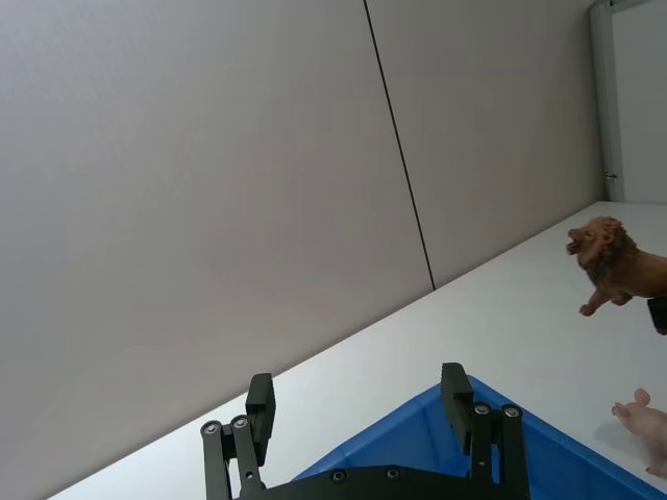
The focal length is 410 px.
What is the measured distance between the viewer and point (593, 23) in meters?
0.708

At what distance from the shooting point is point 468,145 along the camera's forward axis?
25.52 inches

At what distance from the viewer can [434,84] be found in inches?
23.75

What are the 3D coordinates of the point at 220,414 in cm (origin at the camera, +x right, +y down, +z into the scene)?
(-14.2, 21.1, 50.5)

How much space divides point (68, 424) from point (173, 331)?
0.146 m

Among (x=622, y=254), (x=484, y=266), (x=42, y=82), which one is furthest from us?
(x=484, y=266)

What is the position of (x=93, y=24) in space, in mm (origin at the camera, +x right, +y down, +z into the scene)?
(-247, -224, 415)

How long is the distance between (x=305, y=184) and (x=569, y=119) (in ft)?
1.723

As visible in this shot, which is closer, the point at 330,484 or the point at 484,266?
the point at 330,484

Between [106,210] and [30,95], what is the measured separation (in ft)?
0.426

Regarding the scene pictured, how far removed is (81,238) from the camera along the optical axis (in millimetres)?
438

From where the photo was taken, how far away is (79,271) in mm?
441

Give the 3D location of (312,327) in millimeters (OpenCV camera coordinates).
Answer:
(-33, 118, 577)

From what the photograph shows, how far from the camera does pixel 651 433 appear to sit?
0.288m

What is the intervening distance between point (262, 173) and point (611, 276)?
0.385 m

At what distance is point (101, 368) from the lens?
461 mm

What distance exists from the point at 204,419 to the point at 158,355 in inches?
3.81

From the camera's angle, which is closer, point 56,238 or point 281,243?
point 56,238

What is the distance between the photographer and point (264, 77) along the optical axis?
1.631 ft

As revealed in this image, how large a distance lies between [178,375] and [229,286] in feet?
0.407

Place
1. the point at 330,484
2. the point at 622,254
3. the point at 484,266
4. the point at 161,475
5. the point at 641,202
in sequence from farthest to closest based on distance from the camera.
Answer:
the point at 641,202 > the point at 484,266 > the point at 161,475 > the point at 622,254 > the point at 330,484

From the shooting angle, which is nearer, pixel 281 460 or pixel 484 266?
pixel 281 460

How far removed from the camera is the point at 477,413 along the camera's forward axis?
150 millimetres
